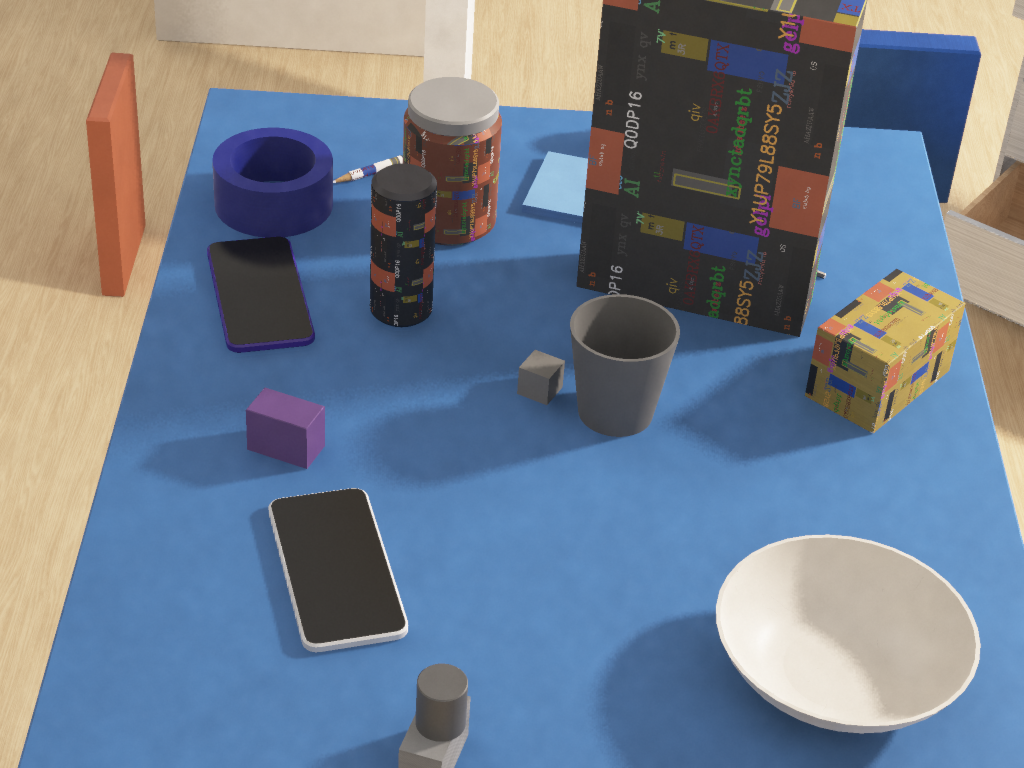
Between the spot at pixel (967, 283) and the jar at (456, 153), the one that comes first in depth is the jar at (456, 153).
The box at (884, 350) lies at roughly 1.6m from the camera.
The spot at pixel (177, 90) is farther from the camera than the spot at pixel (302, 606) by 2.1m.
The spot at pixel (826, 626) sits 1.4m from the camera.
